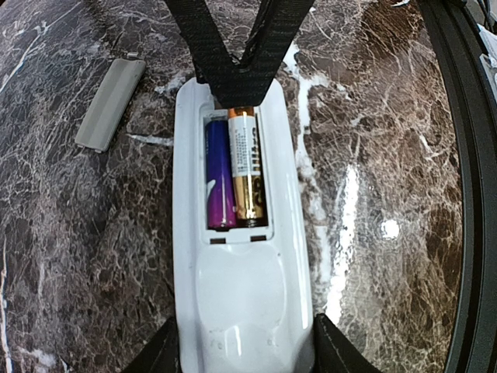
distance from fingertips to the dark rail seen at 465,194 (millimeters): 133
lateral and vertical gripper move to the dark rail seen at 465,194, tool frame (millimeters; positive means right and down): (122, -38)
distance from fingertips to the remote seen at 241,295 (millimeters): 22
